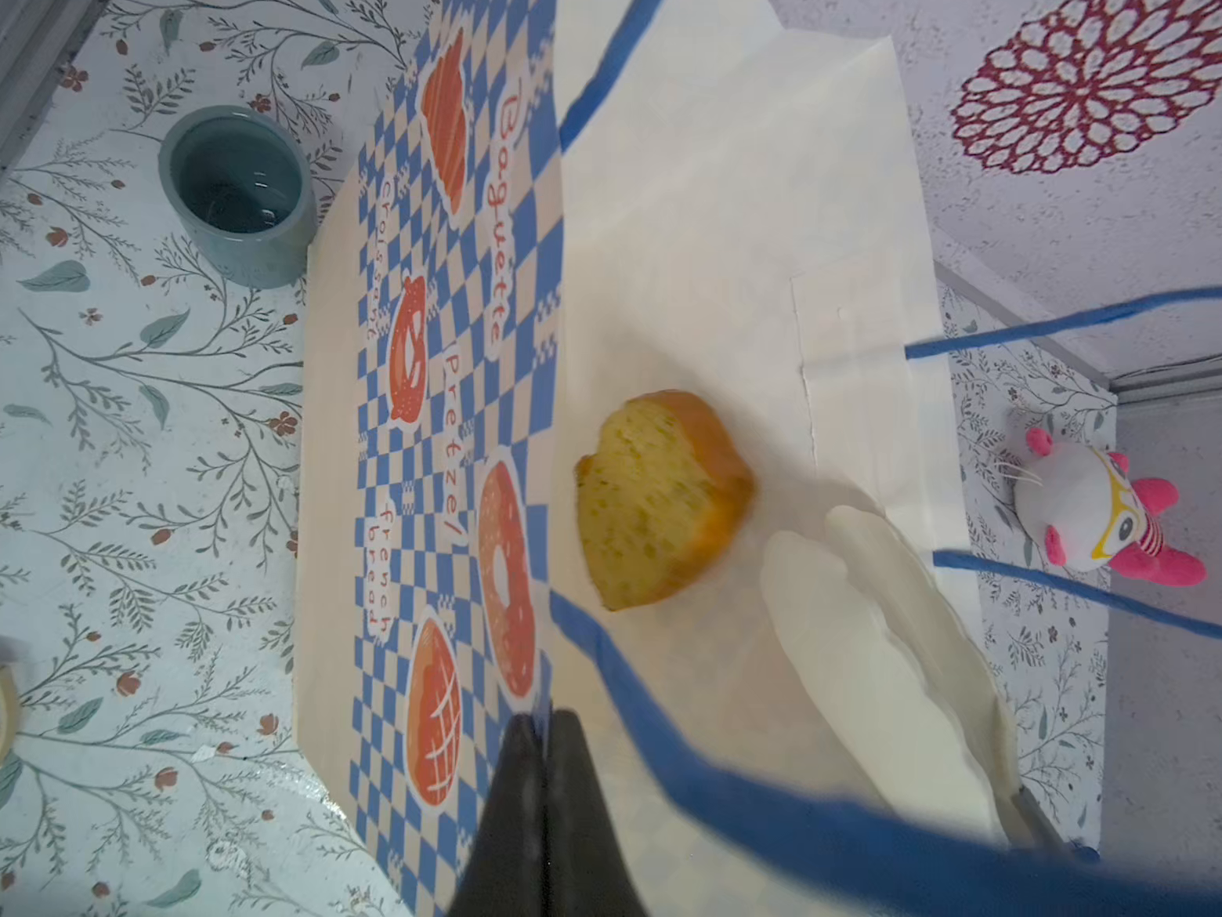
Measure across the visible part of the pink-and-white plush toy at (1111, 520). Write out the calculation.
Physical size ≈ 10.2 cm
Edge pixels: (1098, 566), (1128, 466)
Size in the image = √((1128 - 1098)² + (566 - 466)²) = 104 px
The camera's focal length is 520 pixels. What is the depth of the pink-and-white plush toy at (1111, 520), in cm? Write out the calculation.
Distance = focal length × physical size / size in the image = 520 × 10.2 / 104 = 51.0 cm
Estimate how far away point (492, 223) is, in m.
0.117
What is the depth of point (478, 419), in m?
0.122
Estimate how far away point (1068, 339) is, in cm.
68.1
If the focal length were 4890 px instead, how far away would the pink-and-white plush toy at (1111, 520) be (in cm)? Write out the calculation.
Distance = focal length × physical size / size in the image = 4890 × 10.2 / 104 = 479.6 cm
